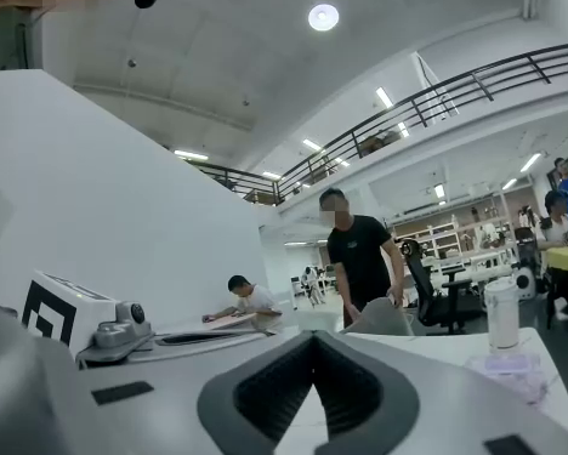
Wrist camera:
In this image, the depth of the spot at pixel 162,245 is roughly 1.54 m.
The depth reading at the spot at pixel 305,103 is 4.30 m.
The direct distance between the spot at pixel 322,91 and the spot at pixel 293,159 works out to 3.12 m.
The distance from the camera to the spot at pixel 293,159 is 6.90 m.
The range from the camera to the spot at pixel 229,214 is 2.24 m.
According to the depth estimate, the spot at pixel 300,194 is 4.13 m from the camera.
